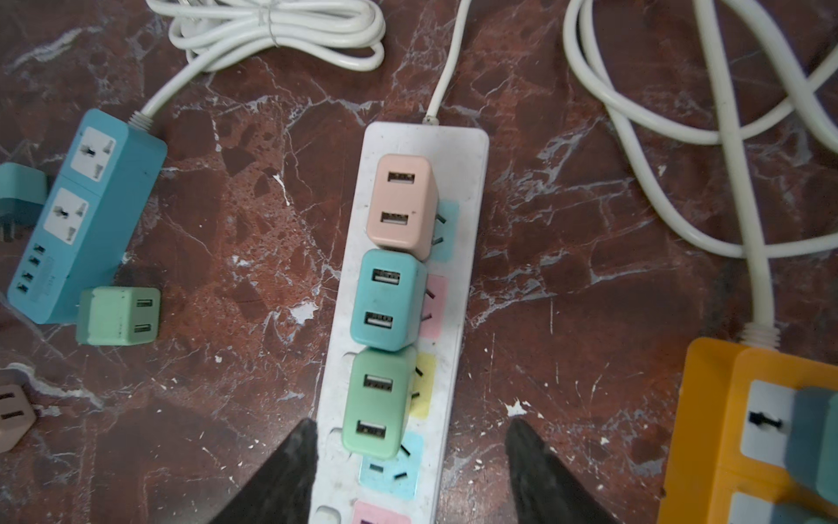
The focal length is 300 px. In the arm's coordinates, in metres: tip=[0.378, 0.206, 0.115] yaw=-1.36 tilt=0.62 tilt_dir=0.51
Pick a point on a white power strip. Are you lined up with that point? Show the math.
White power strip: at (455, 148)
Going straight down, the gripper lands at: (432, 375)
Gap right in the image ~ 0.016 m
Gap up in the image ~ 0.124 m
Image right, in the arm's axes = (cos(yaw), sin(yaw)) = (cos(-1.36), sin(-1.36)) = (0.209, -0.978)
Image up, in the arm's axes = (-sin(yaw), cos(yaw)) = (0.978, 0.209)
Move = gap right * image right + gap up * image up = 0.016 * (0.209, -0.978) + 0.124 * (0.978, 0.209) = (0.125, 0.010) m
Target = tip + move = (0.378, 0.206) + (0.125, 0.010) = (0.503, 0.216) m
Length of the move = sqrt(0.125**2 + 0.010**2) = 0.125 m
Lined up (within 0.02 m)? 0.125 >= 0.02, so no
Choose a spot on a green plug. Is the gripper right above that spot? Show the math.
Green plug: at (118, 311)
Going straight down, the gripper lands at: (432, 375)
Gap right in the image ~ -0.232 m
Gap up in the image ~ 0.033 m
Image right, in the arm's axes = (cos(yaw), sin(yaw)) = (cos(-1.36), sin(-1.36)) = (0.209, -0.978)
Image up, in the arm's axes = (-sin(yaw), cos(yaw)) = (0.978, 0.209)
Move = gap right * image right + gap up * image up = -0.232 * (0.209, -0.978) + 0.033 * (0.978, 0.209) = (-0.016, 0.234) m
Target = tip + move = (0.378, 0.206) + (-0.016, 0.234) = (0.362, 0.440) m
Length of the move = sqrt((-0.016)**2 + 0.234**2) = 0.235 m
Lined up (within 0.02 m)? 0.235 >= 0.02, so no
